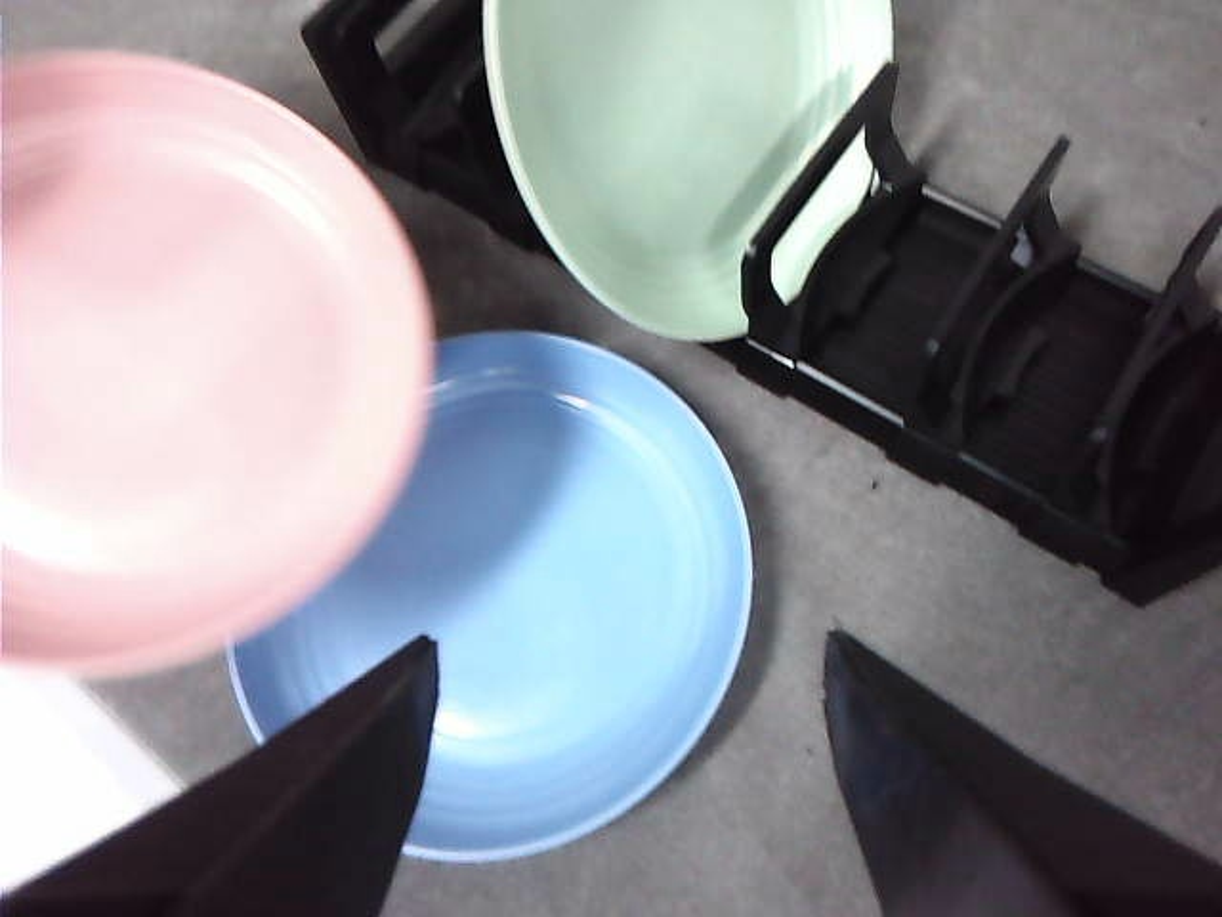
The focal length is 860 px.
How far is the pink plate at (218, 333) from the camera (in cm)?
28.4
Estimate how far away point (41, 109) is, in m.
0.287
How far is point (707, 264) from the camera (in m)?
0.357
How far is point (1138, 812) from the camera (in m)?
0.296
